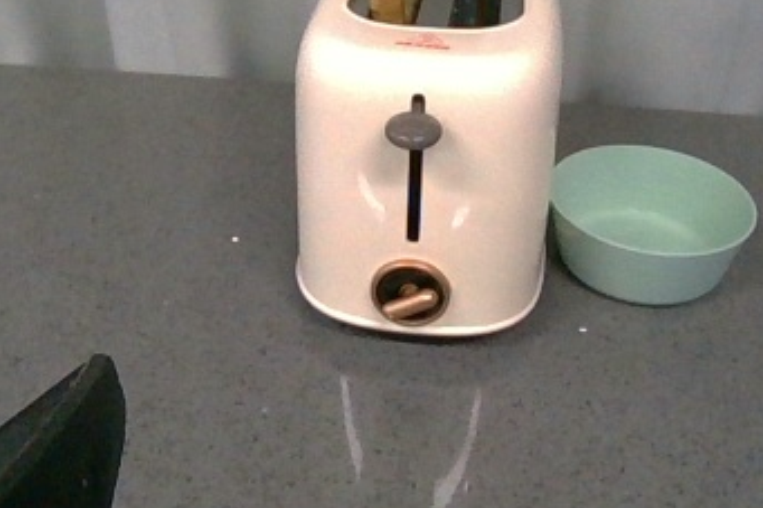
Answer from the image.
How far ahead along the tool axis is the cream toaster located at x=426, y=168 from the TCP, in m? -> About 0.281m.
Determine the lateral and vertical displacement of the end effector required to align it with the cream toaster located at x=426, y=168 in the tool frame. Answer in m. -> 0.008m right / 0.119m down.
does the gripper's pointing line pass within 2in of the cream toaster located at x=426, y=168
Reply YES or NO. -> NO.
